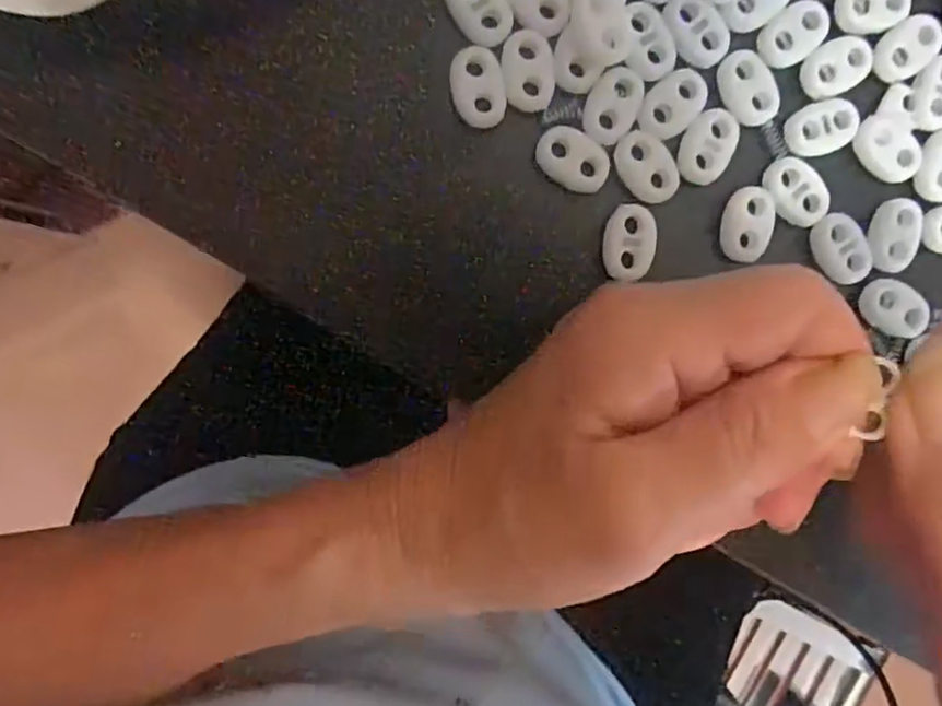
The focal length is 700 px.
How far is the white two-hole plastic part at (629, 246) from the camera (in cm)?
21.1
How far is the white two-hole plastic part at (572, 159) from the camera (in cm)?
20.6
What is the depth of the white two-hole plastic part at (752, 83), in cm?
20.9
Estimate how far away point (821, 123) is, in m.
0.211
